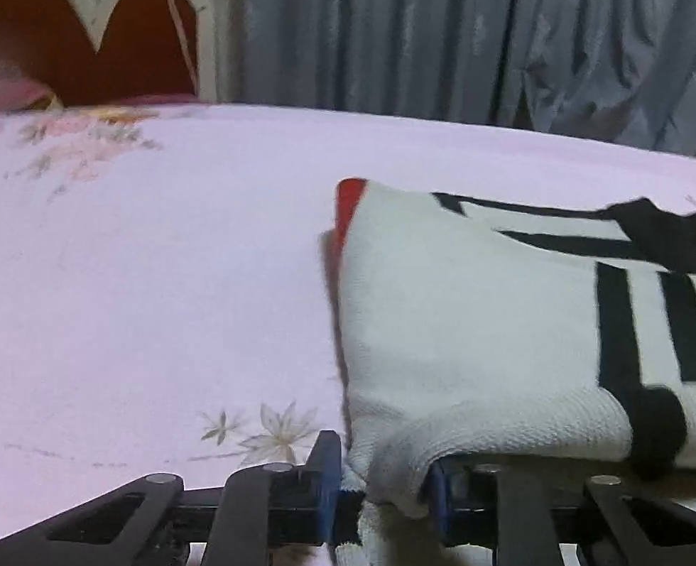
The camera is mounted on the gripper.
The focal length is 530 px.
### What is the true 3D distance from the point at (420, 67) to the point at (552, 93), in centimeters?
37.6 centimetres

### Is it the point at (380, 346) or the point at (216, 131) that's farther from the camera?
the point at (216, 131)

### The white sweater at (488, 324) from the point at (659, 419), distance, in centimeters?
8.1 centimetres

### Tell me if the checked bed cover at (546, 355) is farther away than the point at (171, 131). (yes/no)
no checked bed cover in view

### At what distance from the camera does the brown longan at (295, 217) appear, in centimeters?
not in frame

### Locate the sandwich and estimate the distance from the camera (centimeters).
no sandwich visible

